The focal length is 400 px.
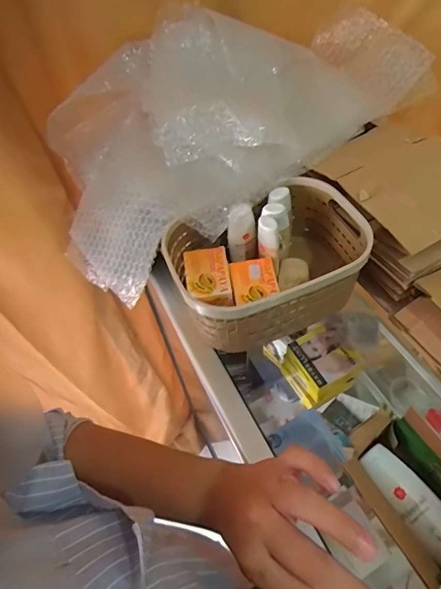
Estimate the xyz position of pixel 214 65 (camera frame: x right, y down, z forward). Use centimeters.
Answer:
(-0.8, -31.1, 52.4)

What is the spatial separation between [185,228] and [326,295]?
0.601 ft

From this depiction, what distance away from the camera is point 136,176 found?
49.6cm

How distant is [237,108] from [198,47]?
91 millimetres

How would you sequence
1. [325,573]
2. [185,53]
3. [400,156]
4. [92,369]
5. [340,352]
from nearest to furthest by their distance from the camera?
1. [325,573]
2. [400,156]
3. [185,53]
4. [340,352]
5. [92,369]

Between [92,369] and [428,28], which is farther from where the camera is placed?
[92,369]

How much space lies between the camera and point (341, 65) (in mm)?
560

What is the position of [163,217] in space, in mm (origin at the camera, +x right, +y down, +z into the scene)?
(-66, -90, 458)

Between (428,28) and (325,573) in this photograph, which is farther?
(428,28)

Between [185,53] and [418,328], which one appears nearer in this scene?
[418,328]

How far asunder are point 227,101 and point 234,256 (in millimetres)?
226

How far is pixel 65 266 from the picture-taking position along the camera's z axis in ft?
2.187

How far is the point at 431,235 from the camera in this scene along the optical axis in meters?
0.411

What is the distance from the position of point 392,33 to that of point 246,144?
0.859ft

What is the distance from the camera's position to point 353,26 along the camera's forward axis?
532 millimetres

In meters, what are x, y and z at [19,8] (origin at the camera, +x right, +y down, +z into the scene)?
(-0.189, -0.270, 0.371)

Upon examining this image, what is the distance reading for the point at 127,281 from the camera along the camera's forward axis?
506 millimetres

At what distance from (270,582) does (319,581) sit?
3.3cm

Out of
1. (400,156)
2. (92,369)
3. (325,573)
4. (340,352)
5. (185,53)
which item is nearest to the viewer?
(325,573)

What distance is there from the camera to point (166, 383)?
117.3cm

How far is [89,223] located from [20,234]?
148mm

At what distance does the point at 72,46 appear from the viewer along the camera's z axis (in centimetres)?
48.7

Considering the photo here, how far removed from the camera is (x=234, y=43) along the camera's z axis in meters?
0.489
